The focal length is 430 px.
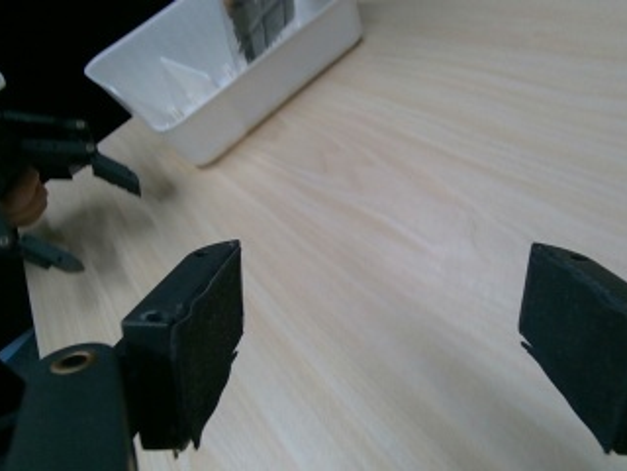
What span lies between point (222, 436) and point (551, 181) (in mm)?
214

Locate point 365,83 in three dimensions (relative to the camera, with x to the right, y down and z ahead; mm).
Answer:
(45, -131, 364)

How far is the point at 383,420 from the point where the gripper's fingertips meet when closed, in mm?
103

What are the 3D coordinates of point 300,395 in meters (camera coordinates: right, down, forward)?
(-0.006, 0.078, 0.207)

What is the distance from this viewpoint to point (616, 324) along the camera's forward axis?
6.6 cm

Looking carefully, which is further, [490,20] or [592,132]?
[490,20]

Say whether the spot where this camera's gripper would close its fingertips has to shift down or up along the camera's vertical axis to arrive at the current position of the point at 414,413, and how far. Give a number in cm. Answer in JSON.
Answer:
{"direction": "down", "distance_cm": 6.9}

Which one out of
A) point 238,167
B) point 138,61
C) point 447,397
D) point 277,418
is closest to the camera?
point 447,397

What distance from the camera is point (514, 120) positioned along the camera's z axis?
0.848ft

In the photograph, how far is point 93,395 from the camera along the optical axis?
58mm

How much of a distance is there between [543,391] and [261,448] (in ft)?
0.414

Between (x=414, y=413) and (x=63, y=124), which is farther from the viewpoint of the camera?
(x=63, y=124)

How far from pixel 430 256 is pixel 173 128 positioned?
0.232 meters

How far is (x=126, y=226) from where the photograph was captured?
0.385 metres

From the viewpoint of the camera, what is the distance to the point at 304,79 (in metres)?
0.394

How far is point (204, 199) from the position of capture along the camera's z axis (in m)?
0.358

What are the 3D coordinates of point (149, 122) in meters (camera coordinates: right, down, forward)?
(-0.133, -0.092, 0.357)

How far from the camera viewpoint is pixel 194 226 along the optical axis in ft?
1.111

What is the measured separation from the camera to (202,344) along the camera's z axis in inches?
2.99

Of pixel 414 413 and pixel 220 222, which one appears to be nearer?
pixel 414 413

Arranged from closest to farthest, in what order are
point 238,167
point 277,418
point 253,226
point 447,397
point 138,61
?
point 447,397, point 277,418, point 253,226, point 238,167, point 138,61

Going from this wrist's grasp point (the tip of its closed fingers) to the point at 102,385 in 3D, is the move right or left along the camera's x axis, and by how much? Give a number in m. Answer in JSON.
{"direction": "left", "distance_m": 0.045}

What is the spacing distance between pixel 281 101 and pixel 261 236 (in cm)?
15.6

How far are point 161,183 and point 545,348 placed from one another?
0.382 meters

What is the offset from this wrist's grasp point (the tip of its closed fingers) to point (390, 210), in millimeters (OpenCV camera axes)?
(31, -21, 146)

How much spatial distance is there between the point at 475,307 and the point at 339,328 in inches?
2.71

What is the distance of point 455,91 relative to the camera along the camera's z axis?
0.303m
